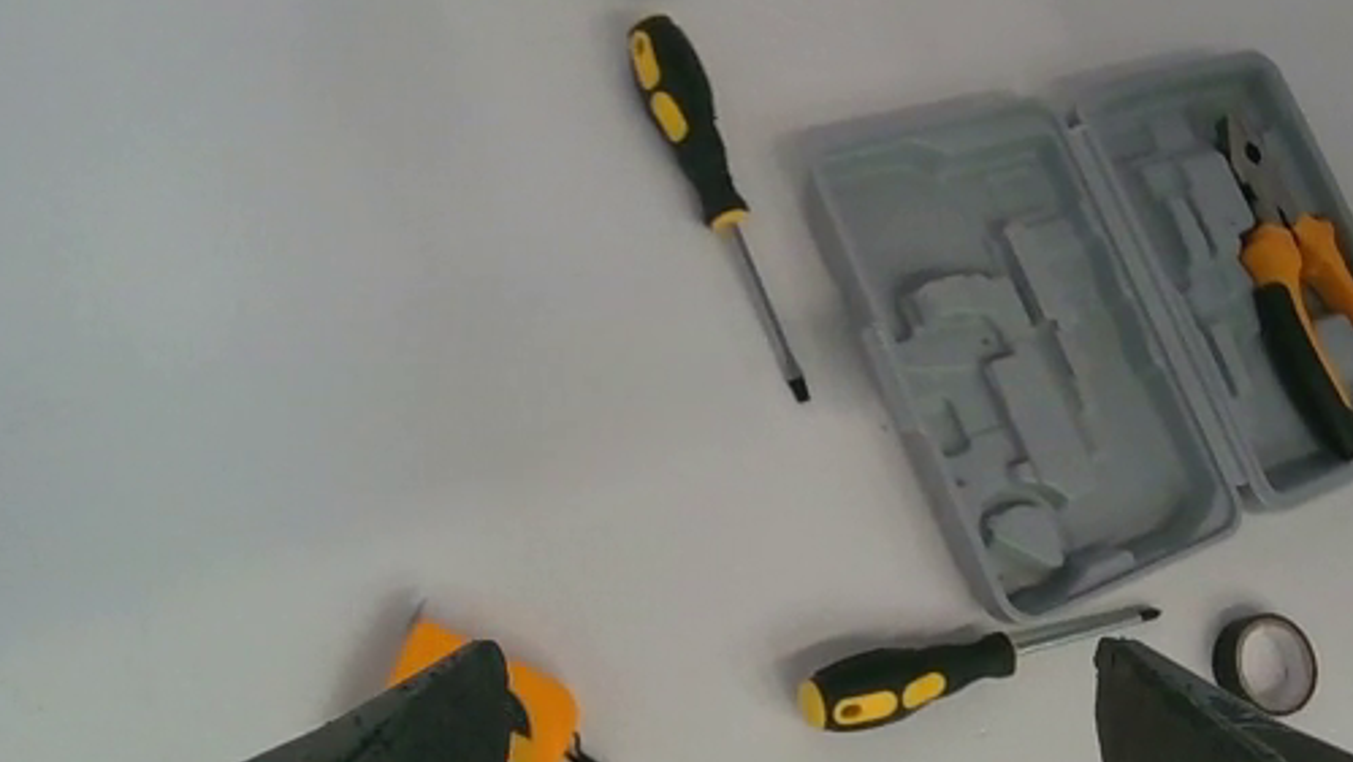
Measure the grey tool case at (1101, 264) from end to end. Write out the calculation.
Real size ≈ 20.1 cm
Edges: (1028, 98), (1223, 536)
Size in the image = √((1223 - 1028)² + (536 - 98)²) = 479 px
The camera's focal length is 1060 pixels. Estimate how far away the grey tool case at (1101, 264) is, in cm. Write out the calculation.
Depth = focal length · real size / size in the image = 1060 · 20.1 / 479 = 44.5 cm
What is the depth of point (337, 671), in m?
0.334
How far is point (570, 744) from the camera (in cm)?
34.1
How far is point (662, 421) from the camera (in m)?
0.385
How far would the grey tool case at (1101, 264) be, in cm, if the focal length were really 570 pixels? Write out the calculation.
Depth = focal length · real size / size in the image = 570 · 20.1 / 479 = 23.9 cm
